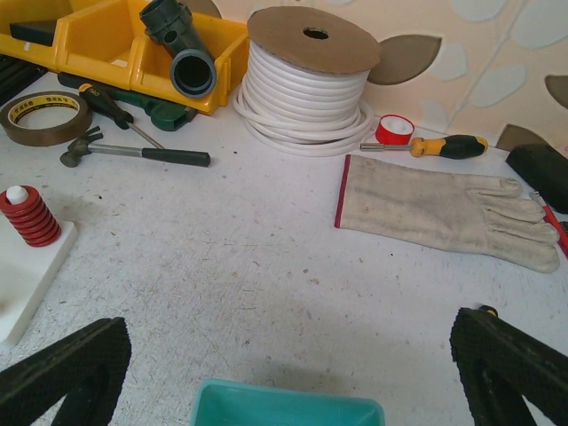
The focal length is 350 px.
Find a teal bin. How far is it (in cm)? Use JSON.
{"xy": [225, 403], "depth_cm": 21.5}
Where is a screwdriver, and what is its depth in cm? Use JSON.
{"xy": [458, 146], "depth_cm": 47.1}
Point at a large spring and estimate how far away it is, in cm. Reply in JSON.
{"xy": [28, 213], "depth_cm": 28.1}
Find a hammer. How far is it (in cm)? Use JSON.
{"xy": [82, 146], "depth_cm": 40.3}
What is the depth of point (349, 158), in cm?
44.8
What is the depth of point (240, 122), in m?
0.49
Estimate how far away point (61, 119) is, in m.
0.45
